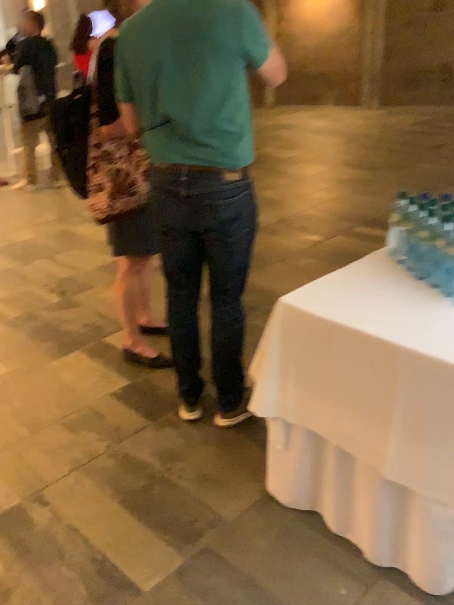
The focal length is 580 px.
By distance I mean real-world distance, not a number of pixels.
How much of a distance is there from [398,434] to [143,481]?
96 centimetres

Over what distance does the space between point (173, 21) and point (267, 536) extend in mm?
1603

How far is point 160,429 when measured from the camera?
2333 mm

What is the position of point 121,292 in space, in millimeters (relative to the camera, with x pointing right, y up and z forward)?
(-623, 61, 3453)

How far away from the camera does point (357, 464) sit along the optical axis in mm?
1725

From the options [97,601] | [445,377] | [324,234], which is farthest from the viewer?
[324,234]

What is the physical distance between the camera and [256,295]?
2.19 meters

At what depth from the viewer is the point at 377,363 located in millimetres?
1513

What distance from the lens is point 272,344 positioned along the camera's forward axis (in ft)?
5.93

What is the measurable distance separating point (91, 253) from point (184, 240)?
6.79ft

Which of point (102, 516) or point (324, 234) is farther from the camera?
point (324, 234)

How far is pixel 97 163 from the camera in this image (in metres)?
2.28

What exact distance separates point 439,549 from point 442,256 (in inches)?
32.4

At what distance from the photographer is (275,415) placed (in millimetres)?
1849

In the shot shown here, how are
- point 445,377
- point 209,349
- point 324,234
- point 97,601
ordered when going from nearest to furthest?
point 445,377 → point 97,601 → point 209,349 → point 324,234

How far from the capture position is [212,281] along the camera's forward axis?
2168mm

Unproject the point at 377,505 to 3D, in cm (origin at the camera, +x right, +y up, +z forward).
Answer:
(43, -58, 169)

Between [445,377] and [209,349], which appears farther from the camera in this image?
[209,349]

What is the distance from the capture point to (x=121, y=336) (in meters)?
3.03

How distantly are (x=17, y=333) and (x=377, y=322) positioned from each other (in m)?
2.17

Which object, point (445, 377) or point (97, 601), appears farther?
point (97, 601)

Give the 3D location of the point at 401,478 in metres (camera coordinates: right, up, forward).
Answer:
(0.46, -0.47, 1.57)

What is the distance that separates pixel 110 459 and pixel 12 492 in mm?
354
